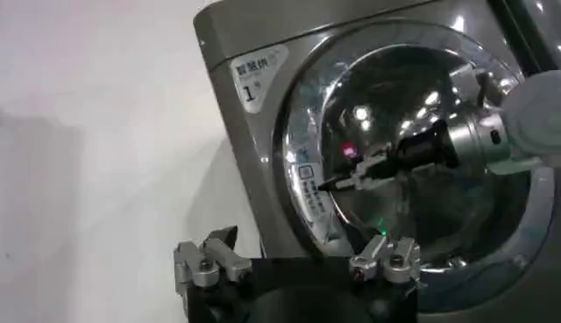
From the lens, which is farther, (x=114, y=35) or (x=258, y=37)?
(x=114, y=35)

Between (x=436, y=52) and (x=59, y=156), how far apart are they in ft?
4.382

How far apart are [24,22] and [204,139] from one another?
3.086 ft

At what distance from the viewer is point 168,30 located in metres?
1.293

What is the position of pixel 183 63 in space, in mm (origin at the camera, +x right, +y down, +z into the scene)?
(-428, -445, 1265)

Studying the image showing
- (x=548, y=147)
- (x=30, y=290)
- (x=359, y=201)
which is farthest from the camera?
(x=30, y=290)

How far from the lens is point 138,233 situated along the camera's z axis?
1099 millimetres

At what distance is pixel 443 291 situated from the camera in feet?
1.808

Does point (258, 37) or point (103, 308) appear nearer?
point (258, 37)

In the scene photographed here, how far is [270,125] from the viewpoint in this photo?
22.97 inches

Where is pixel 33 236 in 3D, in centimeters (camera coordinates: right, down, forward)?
(-91.8, 26.4, 106.5)

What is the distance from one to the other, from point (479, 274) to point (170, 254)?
3.195 feet

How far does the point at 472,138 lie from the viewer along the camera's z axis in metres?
0.367

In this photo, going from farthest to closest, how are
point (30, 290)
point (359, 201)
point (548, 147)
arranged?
1. point (30, 290)
2. point (359, 201)
3. point (548, 147)

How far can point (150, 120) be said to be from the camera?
3.938 feet

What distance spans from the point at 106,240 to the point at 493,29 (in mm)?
1371

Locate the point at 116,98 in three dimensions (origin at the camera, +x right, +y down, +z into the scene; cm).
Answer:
(-69.4, -27.9, 120.8)

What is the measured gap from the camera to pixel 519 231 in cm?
58.4

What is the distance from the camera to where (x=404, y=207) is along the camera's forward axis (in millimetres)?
596

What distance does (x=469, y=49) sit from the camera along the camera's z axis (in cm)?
61.9

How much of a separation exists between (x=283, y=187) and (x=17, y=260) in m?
1.117

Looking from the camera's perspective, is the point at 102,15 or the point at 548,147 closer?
the point at 548,147

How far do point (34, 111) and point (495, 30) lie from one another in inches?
62.78
